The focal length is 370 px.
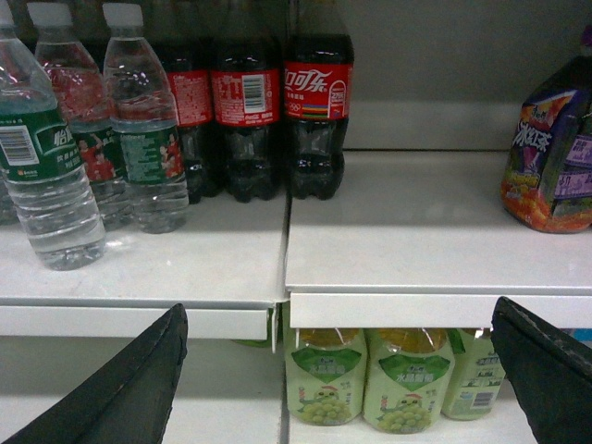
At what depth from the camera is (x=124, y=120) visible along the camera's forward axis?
34.9cm

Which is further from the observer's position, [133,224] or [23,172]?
[133,224]

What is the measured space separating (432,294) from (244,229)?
0.215 metres

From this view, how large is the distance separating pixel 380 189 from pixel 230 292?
0.862 ft

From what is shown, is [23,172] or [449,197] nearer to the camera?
[23,172]

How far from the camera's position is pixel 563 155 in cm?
35.8

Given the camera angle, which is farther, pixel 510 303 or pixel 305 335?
pixel 305 335

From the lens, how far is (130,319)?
1.060ft

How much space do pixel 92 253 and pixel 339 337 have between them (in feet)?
0.871

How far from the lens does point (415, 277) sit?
12.98 inches

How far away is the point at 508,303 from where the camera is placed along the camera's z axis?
9.4cm

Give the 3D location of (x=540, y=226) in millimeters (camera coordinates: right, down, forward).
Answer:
(256, -4, 394)

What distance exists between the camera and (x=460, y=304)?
0.321 metres

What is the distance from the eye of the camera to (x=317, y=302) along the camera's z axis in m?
0.316

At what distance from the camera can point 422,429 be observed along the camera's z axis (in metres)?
0.454

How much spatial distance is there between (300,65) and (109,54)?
0.600ft

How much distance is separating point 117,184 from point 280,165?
0.191 m

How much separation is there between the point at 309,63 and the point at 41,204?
11.31 inches

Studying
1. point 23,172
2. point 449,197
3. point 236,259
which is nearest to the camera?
point 23,172

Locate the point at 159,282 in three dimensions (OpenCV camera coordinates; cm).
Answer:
(-13.3, 4.9, 34.3)

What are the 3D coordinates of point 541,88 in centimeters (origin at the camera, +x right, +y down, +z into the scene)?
(24.4, -14.5, 37.4)

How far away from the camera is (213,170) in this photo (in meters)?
0.471

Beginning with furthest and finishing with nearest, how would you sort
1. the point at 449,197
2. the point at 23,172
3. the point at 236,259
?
the point at 449,197 → the point at 236,259 → the point at 23,172
